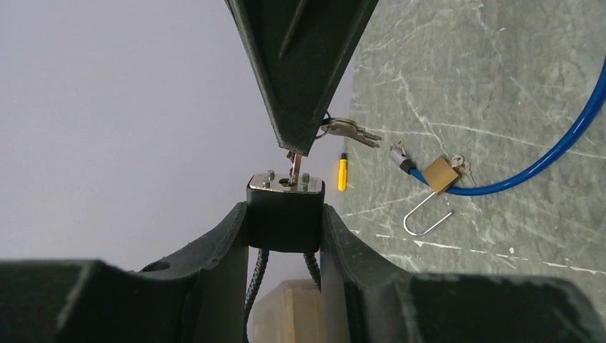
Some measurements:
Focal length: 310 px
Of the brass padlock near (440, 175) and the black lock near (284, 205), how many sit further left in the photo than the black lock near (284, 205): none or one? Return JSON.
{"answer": "none"}
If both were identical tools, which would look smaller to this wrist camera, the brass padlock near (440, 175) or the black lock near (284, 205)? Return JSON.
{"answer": "the brass padlock"}
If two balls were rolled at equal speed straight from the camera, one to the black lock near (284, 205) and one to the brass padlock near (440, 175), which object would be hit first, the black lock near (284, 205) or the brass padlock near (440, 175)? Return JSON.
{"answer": "the black lock"}
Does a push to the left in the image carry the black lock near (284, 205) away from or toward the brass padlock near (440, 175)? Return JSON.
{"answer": "away from"}
